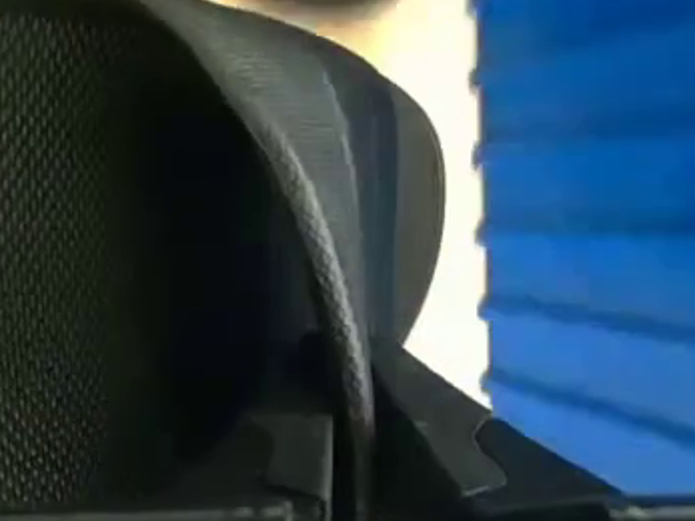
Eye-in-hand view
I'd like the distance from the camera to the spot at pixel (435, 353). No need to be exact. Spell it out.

Two hundred sixty-one millimetres.

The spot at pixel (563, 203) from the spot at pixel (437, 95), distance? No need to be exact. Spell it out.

Sixty-two millimetres.

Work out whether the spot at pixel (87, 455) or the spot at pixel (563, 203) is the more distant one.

The spot at pixel (563, 203).

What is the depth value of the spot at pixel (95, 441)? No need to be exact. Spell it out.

One hundred twenty-nine millimetres.

